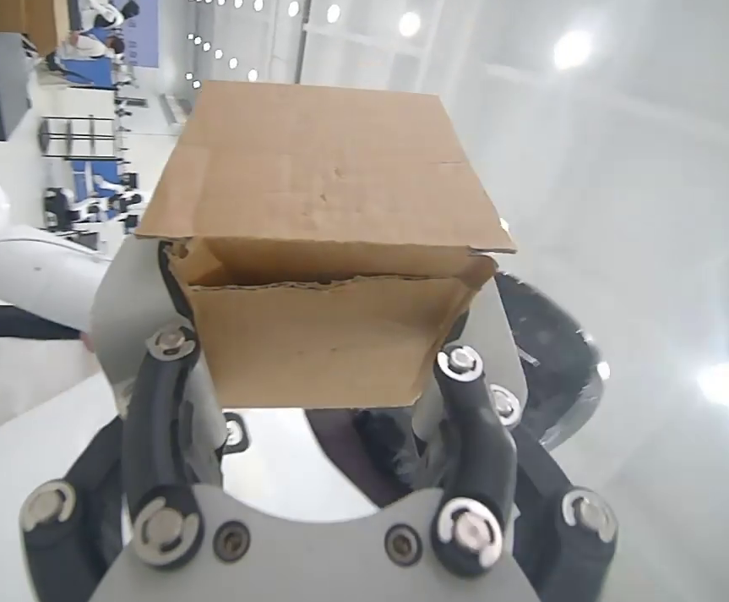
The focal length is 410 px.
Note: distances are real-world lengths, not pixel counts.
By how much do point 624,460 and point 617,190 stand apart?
3.859 m

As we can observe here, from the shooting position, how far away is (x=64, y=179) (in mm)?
6105

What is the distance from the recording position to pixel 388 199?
0.099m

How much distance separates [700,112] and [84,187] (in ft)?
28.131

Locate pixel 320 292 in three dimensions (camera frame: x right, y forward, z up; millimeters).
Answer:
(-11, 97, 2)

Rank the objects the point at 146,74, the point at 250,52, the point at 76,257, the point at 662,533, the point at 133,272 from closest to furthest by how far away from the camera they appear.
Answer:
1. the point at 133,272
2. the point at 76,257
3. the point at 662,533
4. the point at 146,74
5. the point at 250,52

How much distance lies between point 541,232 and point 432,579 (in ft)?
24.343

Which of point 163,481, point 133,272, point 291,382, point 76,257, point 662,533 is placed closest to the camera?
point 163,481

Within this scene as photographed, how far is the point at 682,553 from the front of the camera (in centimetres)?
582.5

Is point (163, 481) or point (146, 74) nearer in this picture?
point (163, 481)

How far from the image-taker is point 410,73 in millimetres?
7091

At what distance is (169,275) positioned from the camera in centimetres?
9.2

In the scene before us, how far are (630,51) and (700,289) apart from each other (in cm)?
315.1

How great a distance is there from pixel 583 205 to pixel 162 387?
7135 mm

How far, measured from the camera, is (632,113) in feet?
17.576

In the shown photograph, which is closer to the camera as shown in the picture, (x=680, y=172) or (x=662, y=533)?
(x=680, y=172)

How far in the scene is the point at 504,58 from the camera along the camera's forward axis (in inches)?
246.03

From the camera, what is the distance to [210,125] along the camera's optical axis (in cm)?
11.1

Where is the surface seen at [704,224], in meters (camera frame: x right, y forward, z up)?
(4.239, 5.229, 0.950)

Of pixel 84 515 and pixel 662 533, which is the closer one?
pixel 84 515

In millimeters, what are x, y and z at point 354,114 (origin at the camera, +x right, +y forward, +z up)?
(-3, 122, 58)

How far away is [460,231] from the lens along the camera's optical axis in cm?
9.5

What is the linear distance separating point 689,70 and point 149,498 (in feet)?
21.470
